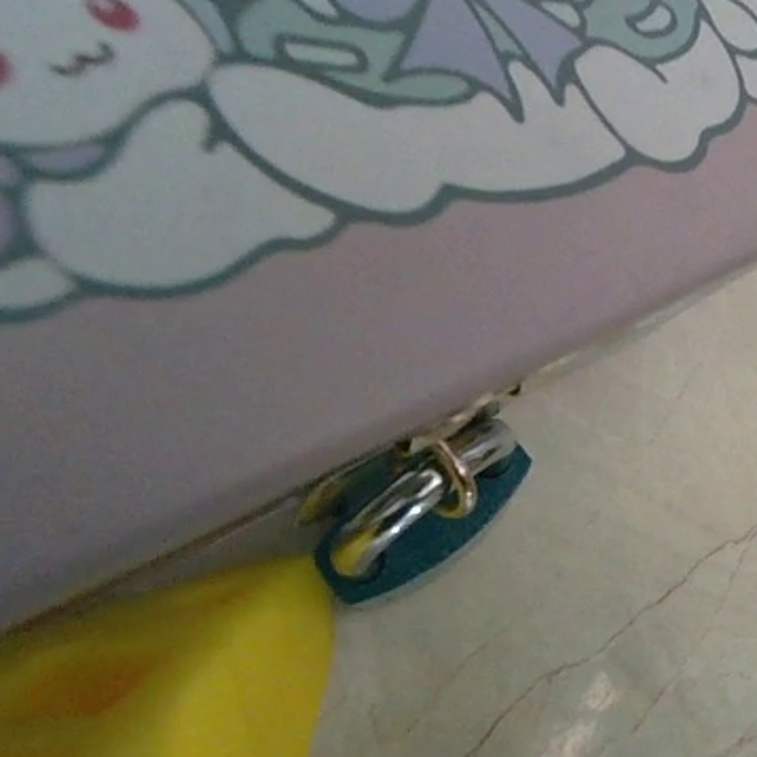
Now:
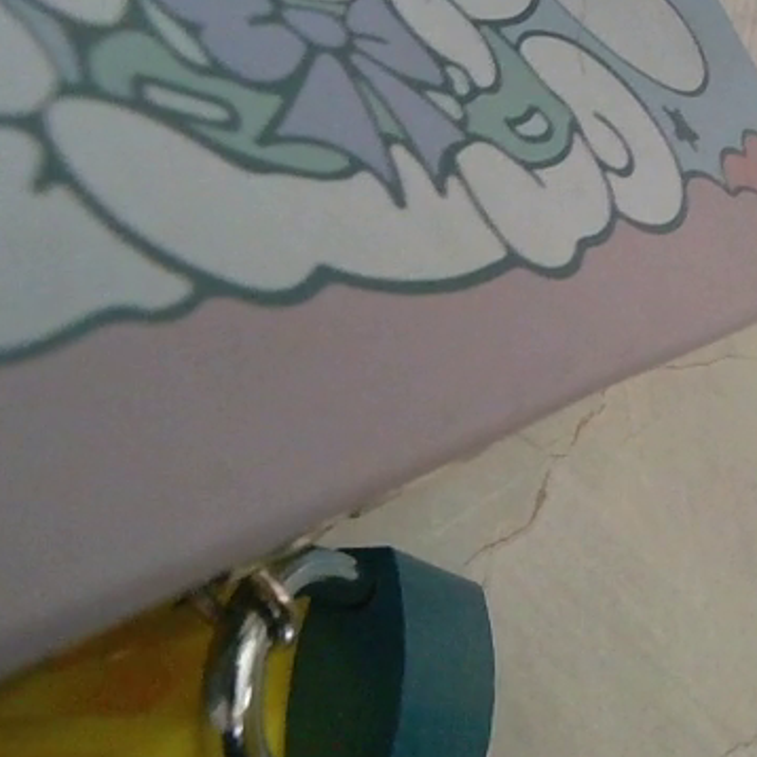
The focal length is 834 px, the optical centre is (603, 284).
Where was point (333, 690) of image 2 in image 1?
on the gripper
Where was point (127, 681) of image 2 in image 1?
on the gripper
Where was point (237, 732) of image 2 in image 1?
on the gripper
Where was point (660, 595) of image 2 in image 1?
[611, 393]
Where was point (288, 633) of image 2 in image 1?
on the gripper
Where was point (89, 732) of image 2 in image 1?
on the gripper
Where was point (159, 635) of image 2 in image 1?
on the gripper
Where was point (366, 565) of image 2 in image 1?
on the gripper
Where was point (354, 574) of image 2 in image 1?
on the gripper
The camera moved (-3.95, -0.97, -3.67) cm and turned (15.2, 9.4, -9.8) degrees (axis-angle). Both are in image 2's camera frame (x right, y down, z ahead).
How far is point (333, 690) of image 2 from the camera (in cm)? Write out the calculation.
Same point in image 1: it moves with the camera, so can't triangulate
Depth ≈ 8.1 cm
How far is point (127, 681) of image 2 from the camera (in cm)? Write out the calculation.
Same point in image 1: it moves with the camera, so can't triangulate
Depth ≈ 7.1 cm
